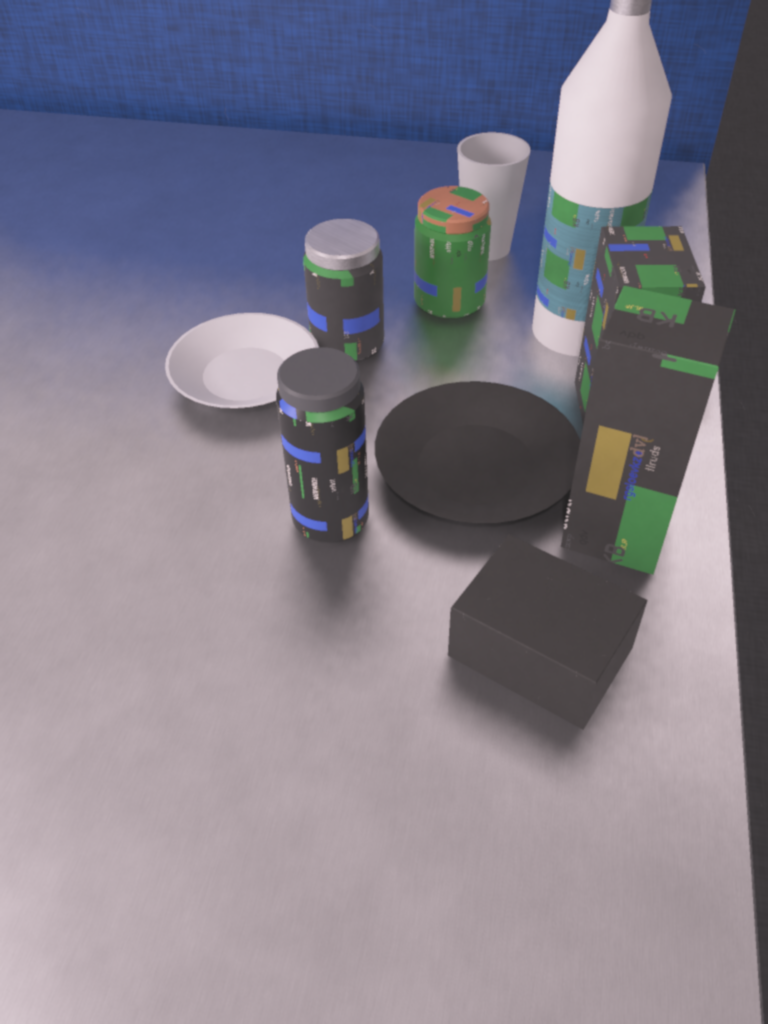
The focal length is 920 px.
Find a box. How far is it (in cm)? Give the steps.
Position in the image: (642, 424)
Edge pixels: (586, 410), (694, 442)
Size in the image = √((694 - 586)² + (442 - 410)²) = 113 px
Actual size ≈ 7.3 cm
Depth = focal length × actual size / size in the image = 920 × 7.3 / 113 = 59.4 cm
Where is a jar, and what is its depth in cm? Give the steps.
Position in the image: (324, 442)
Edge pixels: (283, 448), (365, 440)
Size in the image = √((365 - 283)² + (448 - 440)²) = 82 px
Actual size ≈ 6.0 cm
Depth = focal length × actual size / size in the image = 920 × 6.0 / 82 = 67.3 cm
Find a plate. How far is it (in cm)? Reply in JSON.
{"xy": [477, 452], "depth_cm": 79.3}
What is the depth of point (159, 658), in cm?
65.9
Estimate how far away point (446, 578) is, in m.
0.70
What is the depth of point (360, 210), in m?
1.08
